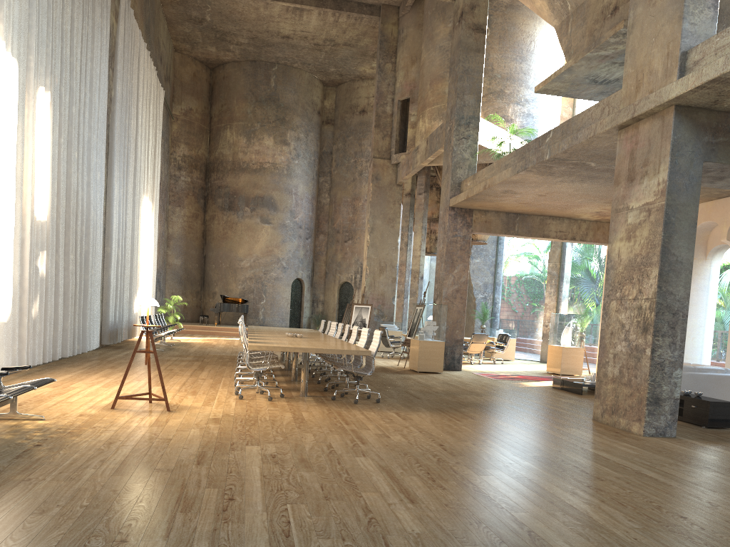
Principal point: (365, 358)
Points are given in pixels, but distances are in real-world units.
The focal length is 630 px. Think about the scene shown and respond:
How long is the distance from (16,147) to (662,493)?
9099 mm

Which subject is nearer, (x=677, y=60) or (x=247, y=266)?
(x=677, y=60)

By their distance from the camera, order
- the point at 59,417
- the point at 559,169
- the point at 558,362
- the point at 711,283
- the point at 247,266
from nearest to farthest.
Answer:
the point at 59,417 → the point at 559,169 → the point at 558,362 → the point at 247,266 → the point at 711,283

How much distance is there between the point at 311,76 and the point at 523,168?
65.1ft

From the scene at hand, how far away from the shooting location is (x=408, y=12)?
67.4 feet

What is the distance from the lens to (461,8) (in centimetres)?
1442

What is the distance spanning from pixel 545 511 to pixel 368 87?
26811 millimetres

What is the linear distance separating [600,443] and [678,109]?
3.93 meters

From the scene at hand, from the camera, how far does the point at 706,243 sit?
12.8m

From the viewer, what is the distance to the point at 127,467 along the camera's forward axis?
15.3 feet

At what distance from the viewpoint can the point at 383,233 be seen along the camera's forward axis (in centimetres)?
2145

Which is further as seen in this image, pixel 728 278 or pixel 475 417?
pixel 728 278

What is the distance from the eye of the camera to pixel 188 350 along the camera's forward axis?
16.1 meters

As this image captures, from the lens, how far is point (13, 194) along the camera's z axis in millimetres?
8732

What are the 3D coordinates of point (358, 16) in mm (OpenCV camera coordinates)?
(-228, -11525, 21086)

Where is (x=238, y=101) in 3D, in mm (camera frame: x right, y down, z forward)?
(-5390, -10943, 26688)

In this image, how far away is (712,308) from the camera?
34.8m

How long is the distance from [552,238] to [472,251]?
6.46 meters

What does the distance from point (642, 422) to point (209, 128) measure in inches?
1002

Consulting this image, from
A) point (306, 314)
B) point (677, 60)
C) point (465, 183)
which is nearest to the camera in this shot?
point (677, 60)

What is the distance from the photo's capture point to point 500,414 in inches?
333

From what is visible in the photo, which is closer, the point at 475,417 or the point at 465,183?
the point at 475,417

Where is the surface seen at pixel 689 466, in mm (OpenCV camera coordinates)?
(3061, 1028, 5918)
